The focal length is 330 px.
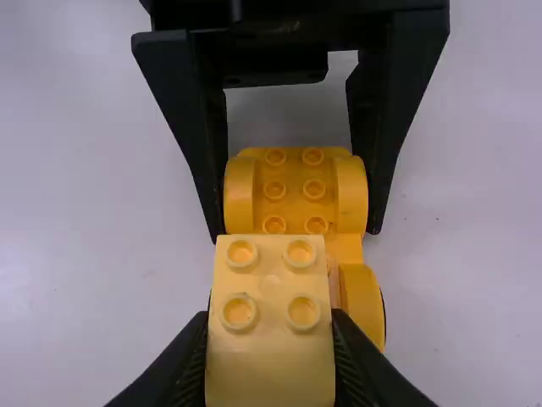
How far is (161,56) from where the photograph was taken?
102 millimetres

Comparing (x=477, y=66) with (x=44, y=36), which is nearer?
(x=477, y=66)

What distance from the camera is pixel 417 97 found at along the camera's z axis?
11.0 cm

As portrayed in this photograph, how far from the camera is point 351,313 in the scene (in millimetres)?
104

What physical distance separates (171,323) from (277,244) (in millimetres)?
70

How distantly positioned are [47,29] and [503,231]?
0.305m

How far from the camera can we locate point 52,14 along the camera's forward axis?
0.776 ft

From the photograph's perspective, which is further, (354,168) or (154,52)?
(354,168)

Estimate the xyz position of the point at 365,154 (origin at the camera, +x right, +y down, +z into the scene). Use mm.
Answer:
(37, -21, 133)

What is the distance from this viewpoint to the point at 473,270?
140 mm

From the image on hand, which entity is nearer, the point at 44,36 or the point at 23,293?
the point at 23,293

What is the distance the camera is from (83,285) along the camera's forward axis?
14.6 centimetres

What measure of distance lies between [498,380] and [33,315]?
0.618ft

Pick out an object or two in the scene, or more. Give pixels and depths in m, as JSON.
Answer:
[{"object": "pale yellow block", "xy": [272, 280], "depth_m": 0.090}]

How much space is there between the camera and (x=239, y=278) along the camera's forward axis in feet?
0.296

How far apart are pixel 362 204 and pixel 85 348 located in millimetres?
125

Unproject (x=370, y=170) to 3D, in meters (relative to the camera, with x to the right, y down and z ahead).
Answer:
(0.037, -0.014, 0.125)

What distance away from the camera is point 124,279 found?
14.6cm
